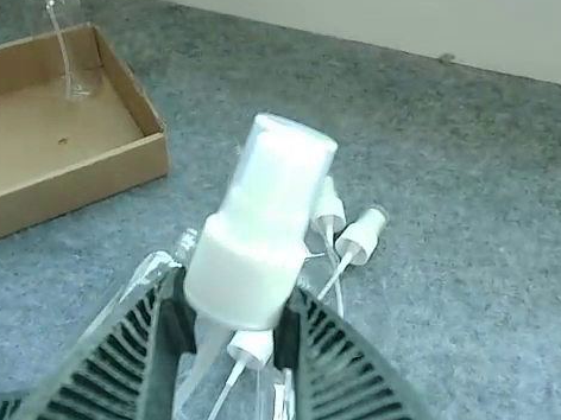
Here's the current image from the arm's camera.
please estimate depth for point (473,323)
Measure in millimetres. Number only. 328
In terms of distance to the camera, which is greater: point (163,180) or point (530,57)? point (530,57)
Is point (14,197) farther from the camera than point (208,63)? No.
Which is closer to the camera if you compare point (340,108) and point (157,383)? point (157,383)
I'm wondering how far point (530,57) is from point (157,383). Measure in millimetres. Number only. 451
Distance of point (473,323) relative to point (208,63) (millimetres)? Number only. 294
